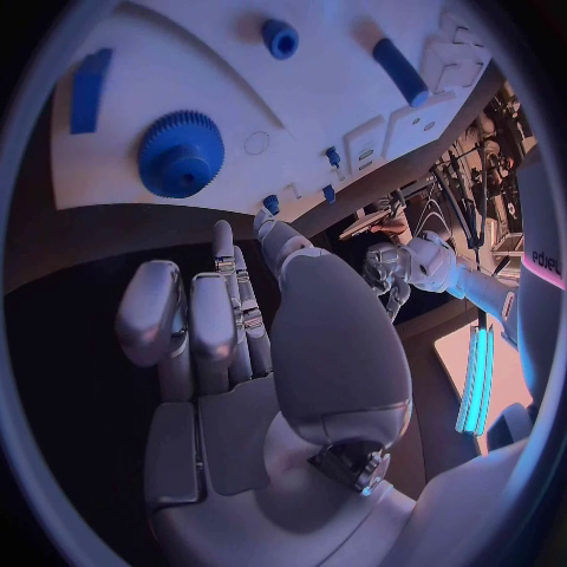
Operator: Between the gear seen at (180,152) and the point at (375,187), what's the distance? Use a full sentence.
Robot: From the gear seen at (180,152) to the point at (375,187) it is 481 mm.
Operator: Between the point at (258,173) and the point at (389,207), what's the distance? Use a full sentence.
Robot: From the point at (258,173) to the point at (389,207) it is 1743 mm.
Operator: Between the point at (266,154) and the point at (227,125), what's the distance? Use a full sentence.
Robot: From the point at (266,154) to the point at (227,125) it is 53 mm.
